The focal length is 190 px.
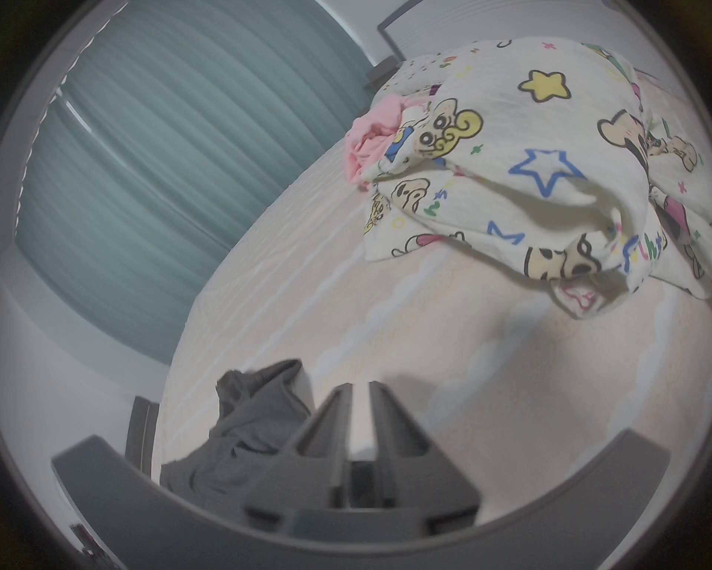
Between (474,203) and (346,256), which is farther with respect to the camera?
(346,256)

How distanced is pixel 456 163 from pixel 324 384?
17.3cm

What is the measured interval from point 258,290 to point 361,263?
0.741 feet

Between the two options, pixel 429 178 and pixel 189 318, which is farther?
pixel 189 318

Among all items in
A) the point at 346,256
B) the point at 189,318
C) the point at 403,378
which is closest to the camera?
the point at 403,378

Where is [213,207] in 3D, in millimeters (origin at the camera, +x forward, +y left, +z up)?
(1061, 959, 525)

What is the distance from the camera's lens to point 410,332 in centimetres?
12.2

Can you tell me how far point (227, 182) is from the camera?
1.02m

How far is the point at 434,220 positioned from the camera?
4.53 inches

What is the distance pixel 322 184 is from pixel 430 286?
0.45 m

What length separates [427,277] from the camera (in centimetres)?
13.8

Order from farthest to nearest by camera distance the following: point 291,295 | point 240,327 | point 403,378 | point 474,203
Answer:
point 240,327, point 291,295, point 403,378, point 474,203

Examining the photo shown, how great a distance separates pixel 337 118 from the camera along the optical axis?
105.7cm

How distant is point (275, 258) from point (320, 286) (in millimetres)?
197

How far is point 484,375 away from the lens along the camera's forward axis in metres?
0.08

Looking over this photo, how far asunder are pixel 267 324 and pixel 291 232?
0.22m

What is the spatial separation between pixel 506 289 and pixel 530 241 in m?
0.04

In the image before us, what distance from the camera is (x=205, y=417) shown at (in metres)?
0.21

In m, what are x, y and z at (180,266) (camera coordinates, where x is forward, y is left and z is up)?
(1.160, 1.355, 0.146)

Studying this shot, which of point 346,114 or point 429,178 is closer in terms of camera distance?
point 429,178

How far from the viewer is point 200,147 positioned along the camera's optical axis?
0.82 metres

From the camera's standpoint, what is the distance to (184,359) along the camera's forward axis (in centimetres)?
46.7

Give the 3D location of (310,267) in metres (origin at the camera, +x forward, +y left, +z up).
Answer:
(0.250, 0.060, 0.024)
